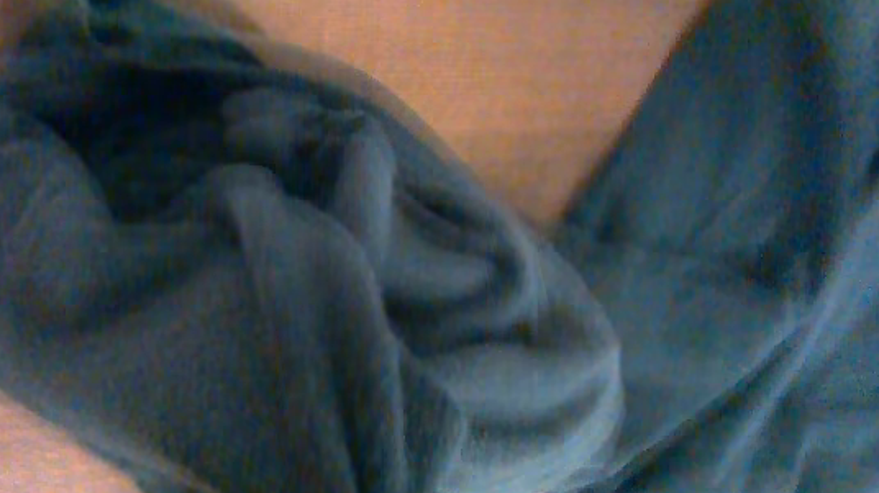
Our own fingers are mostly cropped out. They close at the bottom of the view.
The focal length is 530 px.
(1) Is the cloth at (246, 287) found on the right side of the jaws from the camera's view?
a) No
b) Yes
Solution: a
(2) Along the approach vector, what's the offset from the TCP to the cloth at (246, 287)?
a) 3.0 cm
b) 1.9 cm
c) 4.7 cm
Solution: c
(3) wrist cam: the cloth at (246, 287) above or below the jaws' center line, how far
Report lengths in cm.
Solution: up 1.4 cm
